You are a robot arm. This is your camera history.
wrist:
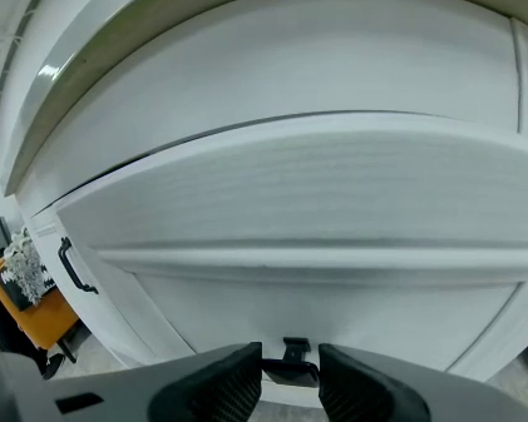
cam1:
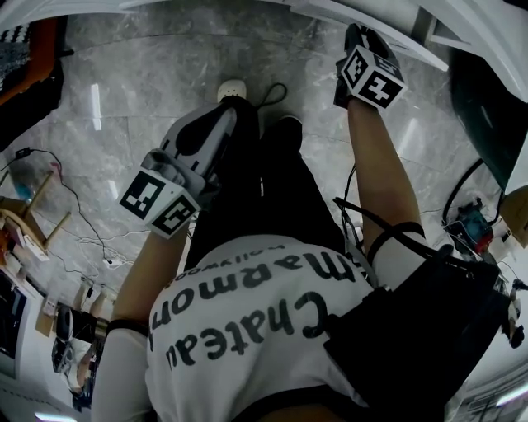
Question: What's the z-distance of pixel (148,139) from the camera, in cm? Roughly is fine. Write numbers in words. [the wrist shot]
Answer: Fourteen centimetres

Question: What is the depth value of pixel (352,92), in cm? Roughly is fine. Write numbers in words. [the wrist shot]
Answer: Nine centimetres

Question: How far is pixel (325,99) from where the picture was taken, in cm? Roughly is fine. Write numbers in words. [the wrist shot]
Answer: Ten centimetres

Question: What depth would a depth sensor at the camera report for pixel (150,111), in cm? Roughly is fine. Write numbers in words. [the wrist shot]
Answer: Thirteen centimetres

